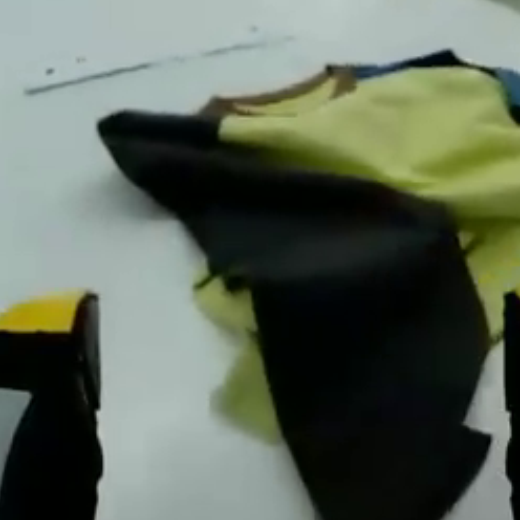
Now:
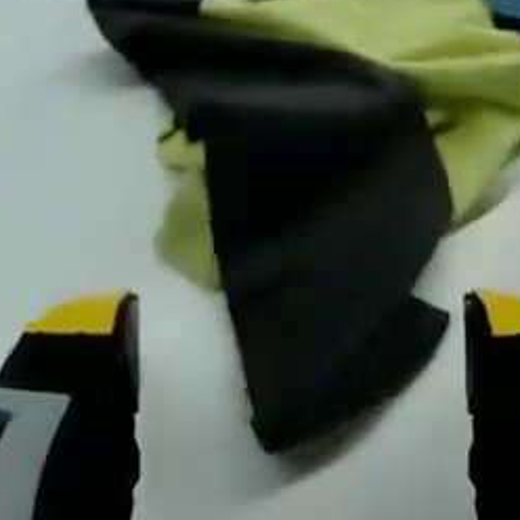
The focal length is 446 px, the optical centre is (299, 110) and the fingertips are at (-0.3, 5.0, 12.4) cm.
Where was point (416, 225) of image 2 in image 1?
[460, 366]
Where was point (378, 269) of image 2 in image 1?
[431, 410]
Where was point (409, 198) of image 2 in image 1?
[452, 340]
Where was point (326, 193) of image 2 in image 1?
[376, 351]
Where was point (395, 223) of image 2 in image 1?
[443, 368]
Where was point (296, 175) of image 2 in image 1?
[348, 339]
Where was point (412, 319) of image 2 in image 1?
[463, 445]
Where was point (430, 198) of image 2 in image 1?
[470, 335]
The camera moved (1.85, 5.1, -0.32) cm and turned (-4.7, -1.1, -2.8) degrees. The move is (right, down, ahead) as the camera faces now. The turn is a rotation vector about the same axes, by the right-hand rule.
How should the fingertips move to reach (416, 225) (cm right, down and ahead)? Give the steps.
Same point in image 1: (460, 366)
Lens distortion: too large to triangulate
Depth by eye ~ 15.9 cm
Right of the camera ~ 4.4 cm
Down from the camera ~ 4.3 cm
Offset = (right, down, depth) - fingertips = (4.4, 4.3, 15.9) - (-0.3, 5.0, 12.4) = (4.7, -0.7, 3.5) cm
Would closing now pinch that exact spot? no
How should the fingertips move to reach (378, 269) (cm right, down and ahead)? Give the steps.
Same point in image 1: (431, 410)
Lens distortion: too large to triangulate
Depth by eye ~ 14.2 cm
Right of the camera ~ 2.7 cm
Down from the camera ~ 5.4 cm
Offset = (right, down, depth) - fingertips = (2.7, 5.4, 14.2) - (-0.3, 5.0, 12.4) = (3.0, 0.4, 1.8) cm
Would closing now pinch that exact spot? no
